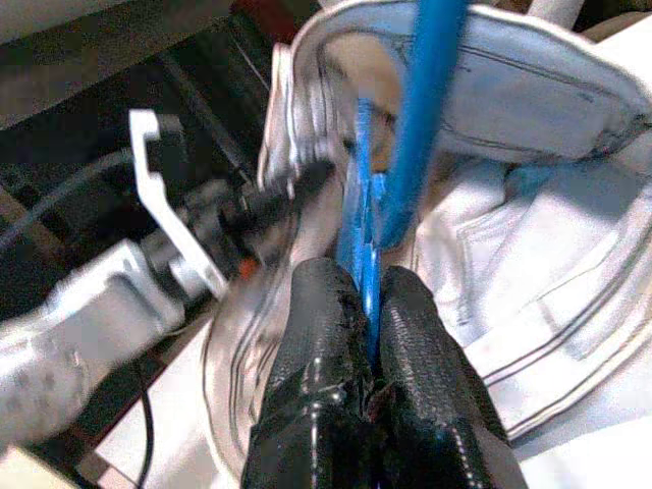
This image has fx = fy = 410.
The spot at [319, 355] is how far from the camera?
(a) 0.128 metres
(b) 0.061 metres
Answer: (b) 0.061 metres
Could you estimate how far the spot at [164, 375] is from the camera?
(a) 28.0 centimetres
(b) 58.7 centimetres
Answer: (b) 58.7 centimetres
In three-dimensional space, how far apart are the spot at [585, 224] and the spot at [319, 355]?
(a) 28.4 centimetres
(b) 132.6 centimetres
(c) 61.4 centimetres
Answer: (a) 28.4 centimetres
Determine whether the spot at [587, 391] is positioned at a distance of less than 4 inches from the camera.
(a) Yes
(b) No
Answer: (b) No
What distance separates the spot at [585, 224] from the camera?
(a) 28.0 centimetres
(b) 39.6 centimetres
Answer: (a) 28.0 centimetres
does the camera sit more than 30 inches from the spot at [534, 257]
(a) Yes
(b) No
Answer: (b) No
